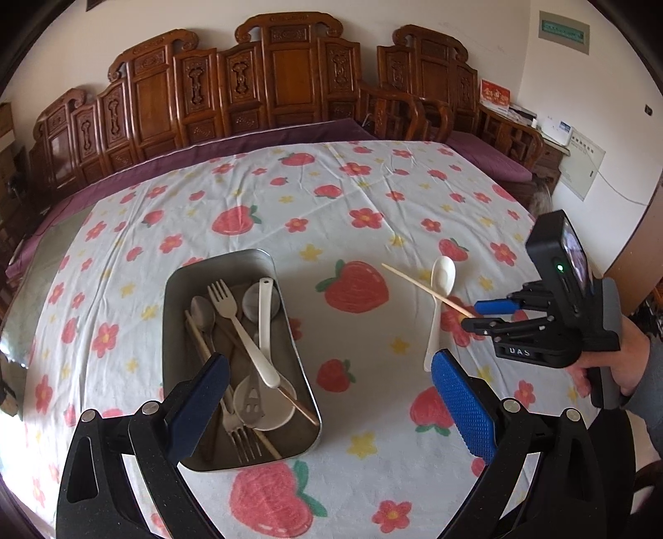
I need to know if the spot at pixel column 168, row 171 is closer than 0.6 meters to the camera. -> No.
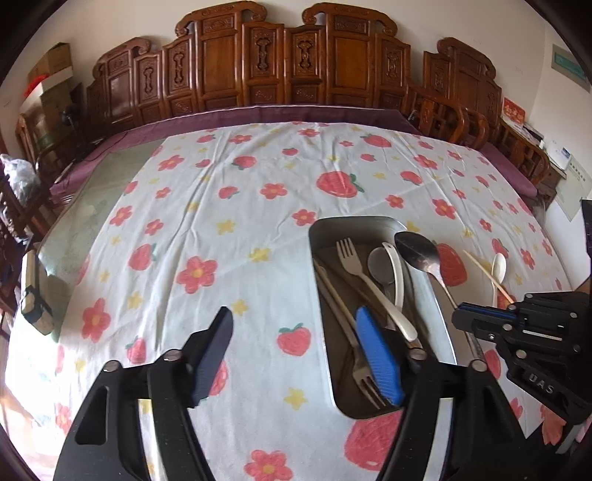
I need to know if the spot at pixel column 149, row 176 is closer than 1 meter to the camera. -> Yes.
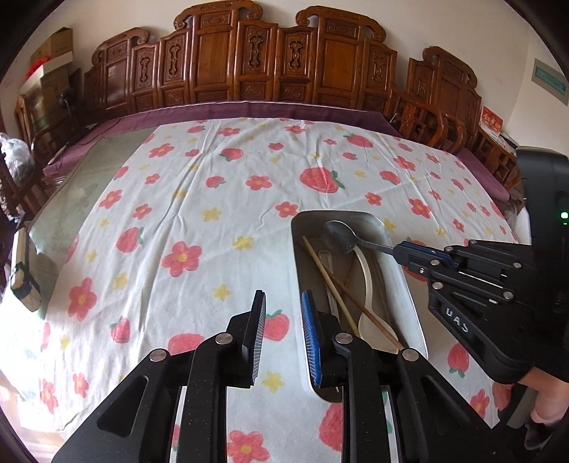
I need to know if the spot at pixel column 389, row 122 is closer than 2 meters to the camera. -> Yes.
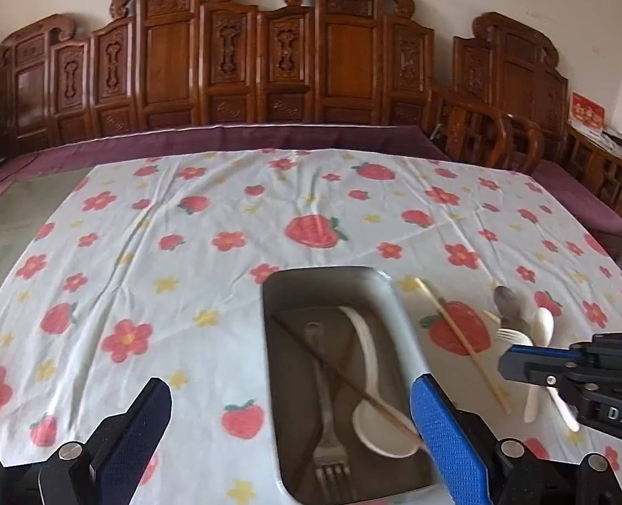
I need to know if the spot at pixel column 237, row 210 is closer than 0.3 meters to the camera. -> No.
